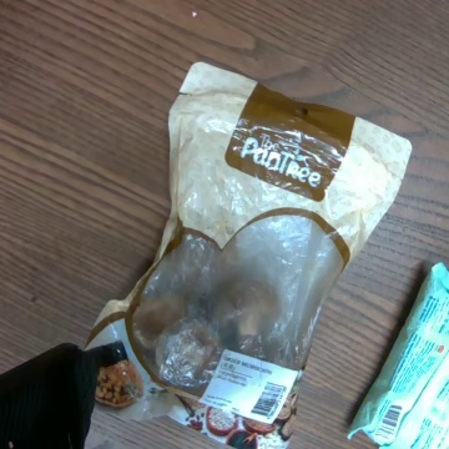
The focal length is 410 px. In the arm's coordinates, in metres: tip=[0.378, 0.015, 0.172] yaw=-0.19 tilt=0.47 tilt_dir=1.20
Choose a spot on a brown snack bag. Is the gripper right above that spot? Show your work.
Brown snack bag: pixel (288, 168)
Going straight down, the gripper lands at: (258, 283)
Offset right in the picture: about 0.018 m
Offset up in the picture: about 0.070 m
Picture right, in the arm's axes = (cos(yaw), sin(yaw)) = (cos(-0.19), sin(-0.19)) = (0.982, -0.189)
Picture up, in the arm's axes = (-sin(yaw), cos(yaw)) = (0.189, 0.982)
Move = offset right * picture right + offset up * picture up = 0.018 * (0.982, -0.189) + 0.070 * (0.189, 0.982) = (0.031, 0.065) m
Goal = tip + move = (0.378, 0.015) + (0.031, 0.065) = (0.409, 0.080) m
Distance to move = sqrt(0.031^2 + 0.065^2) = 0.072 m
Lined up (within 0.02 m)? 0.072 >= 0.02, so no
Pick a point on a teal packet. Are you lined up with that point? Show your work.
Teal packet: pixel (419, 413)
Going straight down, the gripper lands at: (258, 283)
Offset right in the picture: about 0.106 m
Offset up in the picture: about -0.087 m
Picture right, in the arm's axes = (cos(yaw), sin(yaw)) = (cos(-0.19), sin(-0.19)) = (0.982, -0.189)
Picture up, in the arm's axes = (-sin(yaw), cos(yaw)) = (0.189, 0.982)
Move = offset right * picture right + offset up * picture up = 0.106 * (0.982, -0.189) + (-0.087) * (0.189, 0.982) = (0.088, -0.105) m
Goal = tip + move = (0.378, 0.015) + (0.088, -0.105) = (0.466, -0.090) m
Distance to move = sqrt(0.088^2 + (-0.105)^2) = 0.137 m
Lined up (within 0.02 m)? 0.137 >= 0.02, so no
